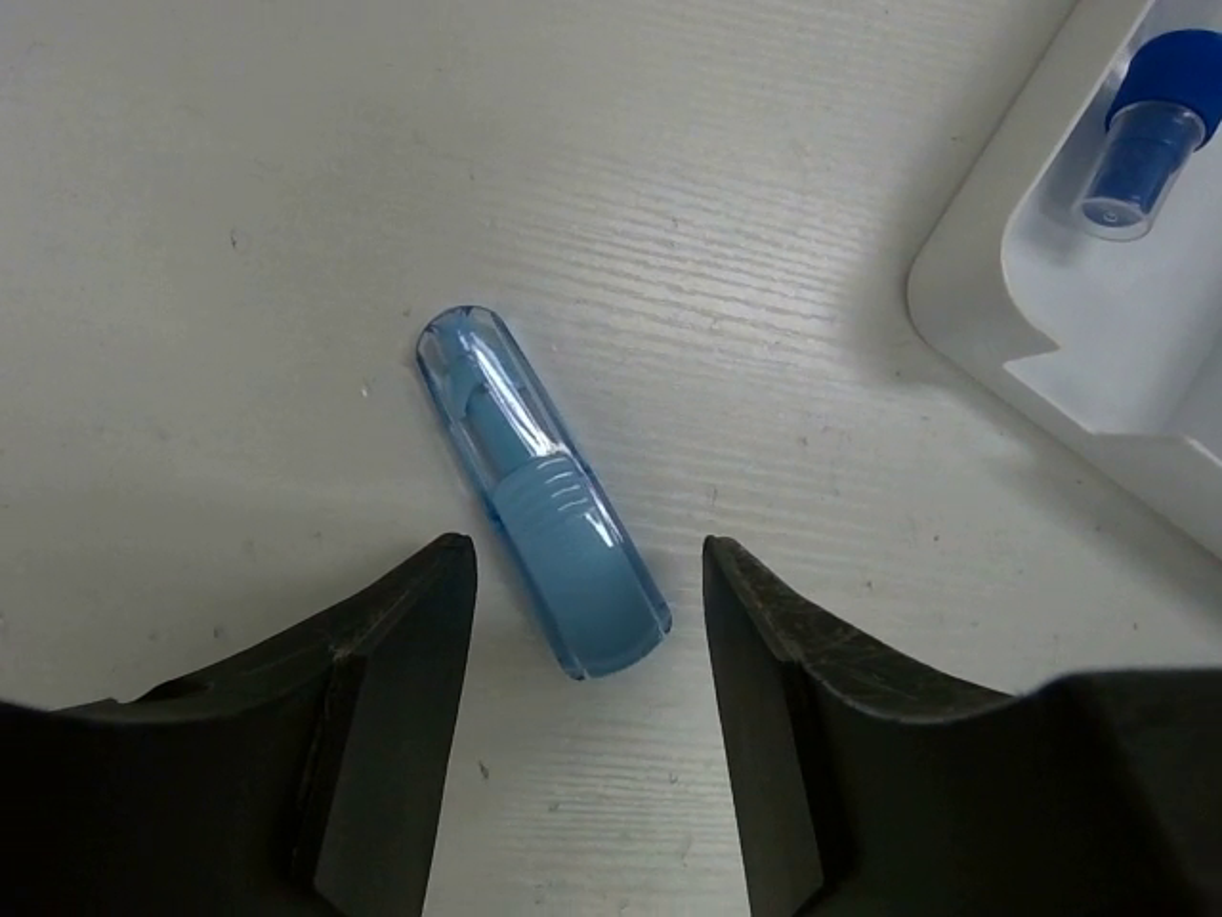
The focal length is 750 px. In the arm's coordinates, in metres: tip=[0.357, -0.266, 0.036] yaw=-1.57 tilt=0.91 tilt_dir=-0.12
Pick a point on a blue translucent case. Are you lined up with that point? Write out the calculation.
Blue translucent case: pixel (600, 606)
Going straight down, the gripper lands at: (583, 547)
Offset right in the image ≈ 0.004 m
Offset up in the image ≈ -0.012 m
Image right, in the arm's axes = (cos(yaw), sin(yaw)) = (cos(-1.57), sin(-1.57)) = (0.001, -1.000)
Image up, in the arm's axes = (-sin(yaw), cos(yaw)) = (1.000, 0.001)
Move = offset right · image right + offset up · image up = 0.004 · (0.001, -1.000) + (-0.012) · (1.000, 0.001) = (-0.012, -0.004) m
New position = tip + move = (0.357, -0.266) + (-0.012, -0.004) = (0.345, -0.270) m
Length of the move = √((-0.012)² + (-0.004)²) = 0.013 m
Lined up (within 0.02 m)? 0.013 < 0.02, so yes
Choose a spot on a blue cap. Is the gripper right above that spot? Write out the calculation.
Blue cap: pixel (1177, 65)
Going straight down, the gripper lands at: (583, 547)
Offset right in the image ≈ 0.129 m
Offset up in the image ≈ 0.103 m
Image right, in the arm's axes = (cos(yaw), sin(yaw)) = (cos(-1.57), sin(-1.57)) = (0.001, -1.000)
Image up, in the arm's axes = (-sin(yaw), cos(yaw)) = (1.000, 0.001)
Move = offset right · image right + offset up · image up = 0.129 · (0.001, -1.000) + 0.103 · (1.000, 0.001) = (0.103, -0.129) m
New position = tip + move = (0.357, -0.266) + (0.103, -0.129) = (0.460, -0.395) m
Length of the move = √(0.103² + (-0.129)²) = 0.165 m
Lined up (within 0.02 m)? 0.165 ≥ 0.02, so no
